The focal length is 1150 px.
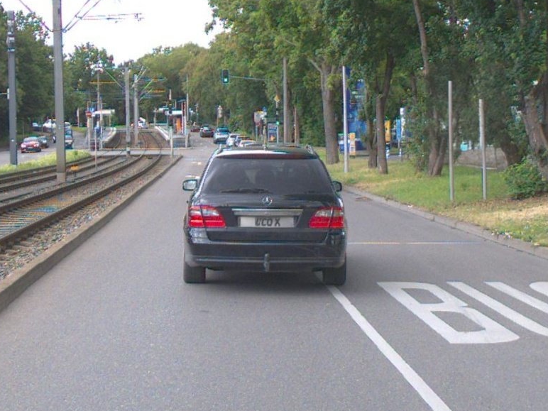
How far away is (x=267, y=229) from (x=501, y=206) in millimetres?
12076

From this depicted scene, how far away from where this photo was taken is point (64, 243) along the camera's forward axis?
16.0m

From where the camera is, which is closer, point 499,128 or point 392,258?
point 392,258

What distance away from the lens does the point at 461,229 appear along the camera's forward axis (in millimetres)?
20972

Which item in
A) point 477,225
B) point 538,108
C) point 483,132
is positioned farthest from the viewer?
point 483,132

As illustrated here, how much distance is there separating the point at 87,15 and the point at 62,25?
1203 millimetres

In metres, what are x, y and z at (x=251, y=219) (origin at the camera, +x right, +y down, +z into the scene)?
(-0.23, 0.14, 11.63)

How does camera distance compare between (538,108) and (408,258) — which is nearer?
(408,258)

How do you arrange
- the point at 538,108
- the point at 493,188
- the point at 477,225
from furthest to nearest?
the point at 493,188
the point at 538,108
the point at 477,225

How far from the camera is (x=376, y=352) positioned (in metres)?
8.71

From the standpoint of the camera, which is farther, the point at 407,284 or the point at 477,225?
the point at 477,225

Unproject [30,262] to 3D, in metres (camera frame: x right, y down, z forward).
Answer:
(-2.95, 0.66, 13.81)

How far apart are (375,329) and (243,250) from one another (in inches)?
84.0

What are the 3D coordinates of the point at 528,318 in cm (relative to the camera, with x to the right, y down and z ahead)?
(229, 97, 1051)

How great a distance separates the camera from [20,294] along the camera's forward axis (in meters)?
11.2

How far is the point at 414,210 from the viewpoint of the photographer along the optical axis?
2586cm

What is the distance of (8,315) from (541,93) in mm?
17686

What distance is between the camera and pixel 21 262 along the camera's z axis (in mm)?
13957

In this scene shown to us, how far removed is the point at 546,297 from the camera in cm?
1196

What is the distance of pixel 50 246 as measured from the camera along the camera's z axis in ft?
52.3

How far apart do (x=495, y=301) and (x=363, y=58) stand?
25496 millimetres

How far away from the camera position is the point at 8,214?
2425 centimetres

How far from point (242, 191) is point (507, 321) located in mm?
2896
